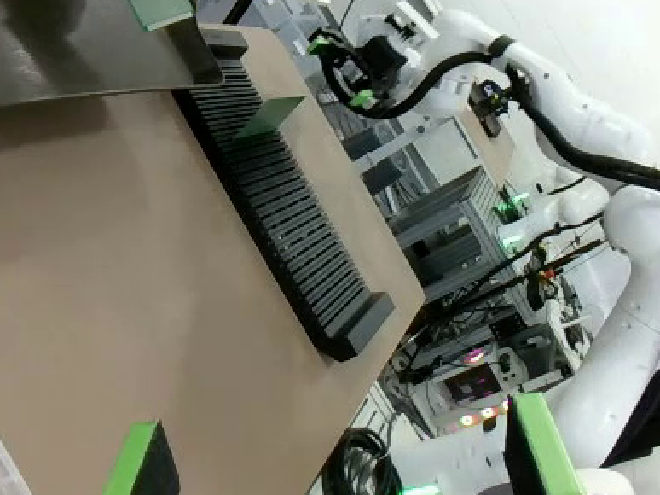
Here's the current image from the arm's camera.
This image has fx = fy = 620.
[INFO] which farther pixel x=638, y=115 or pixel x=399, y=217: pixel x=638, y=115
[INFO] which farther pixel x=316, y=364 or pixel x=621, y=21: pixel x=621, y=21
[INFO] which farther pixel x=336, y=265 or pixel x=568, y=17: pixel x=568, y=17
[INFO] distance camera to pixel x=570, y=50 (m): 3.8
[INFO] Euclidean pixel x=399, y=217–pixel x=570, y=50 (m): 1.9
